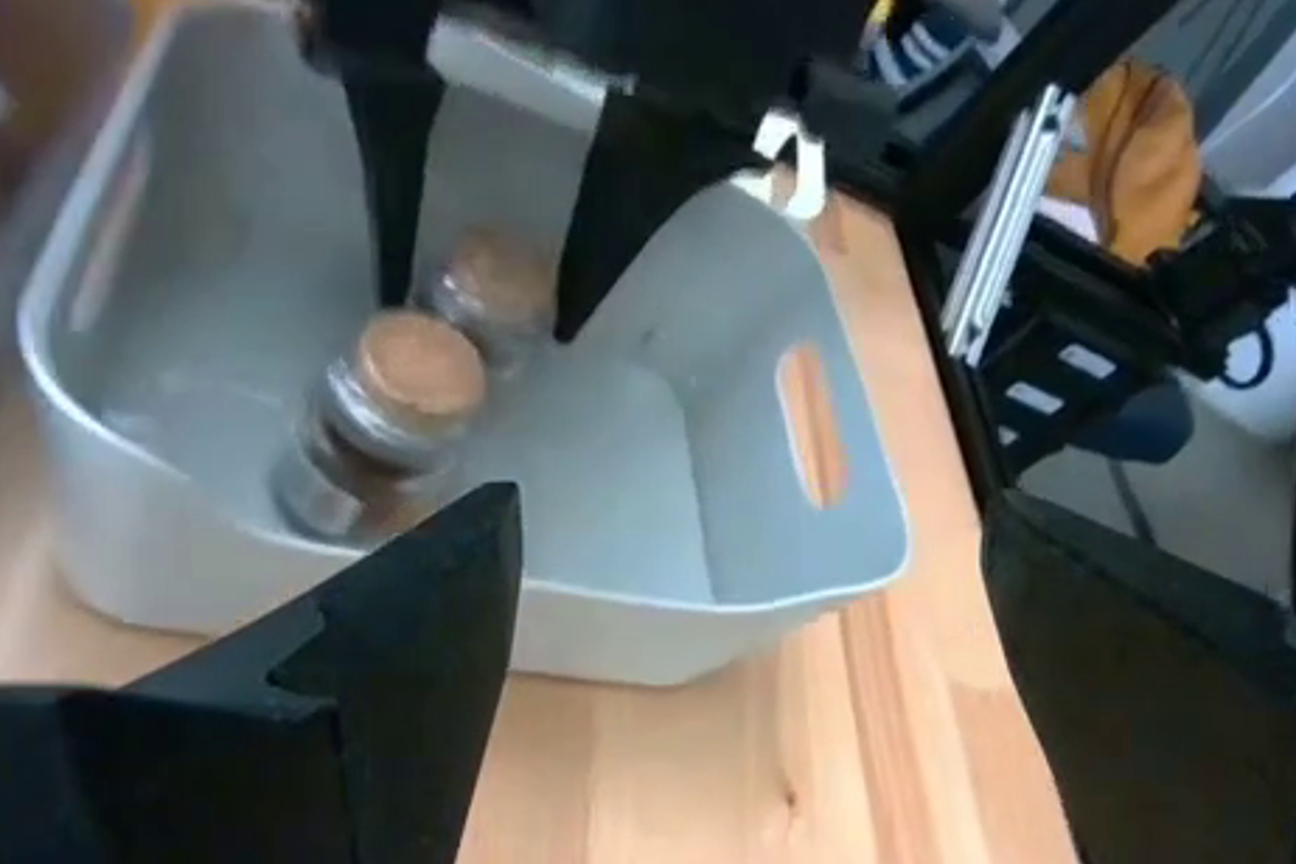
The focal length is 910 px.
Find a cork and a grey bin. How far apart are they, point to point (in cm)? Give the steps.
Cork: at (419, 354), depth ≈ 20.1 cm
Grey bin: at (200, 290), depth ≈ 25.3 cm
Offset in the image plane ≈ 7.7 cm
Depth offset = 25.3 − 20.1 = 5.2 cm
Total distance = √(offset in the image plane² + depth offset²) = √(7.7² + 5.2²) = 9.3 cm
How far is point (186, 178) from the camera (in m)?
0.229
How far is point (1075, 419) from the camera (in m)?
0.651
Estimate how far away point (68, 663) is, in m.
0.185
